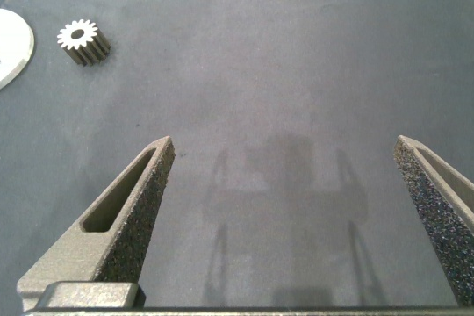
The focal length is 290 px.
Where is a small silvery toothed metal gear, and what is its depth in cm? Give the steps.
Location: (82, 42)
Edges: (70, 56), (97, 29)
Apparent span = sqrt((97 - 70)**2 + (56 - 29)**2) = 38 px
Real span ~ 4.1 cm
Depth = focal length * real span / apparent span = 290 * 4.1 / 38 = 31.3 cm
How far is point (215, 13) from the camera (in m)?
0.332
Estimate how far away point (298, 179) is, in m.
0.244
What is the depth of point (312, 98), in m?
0.276
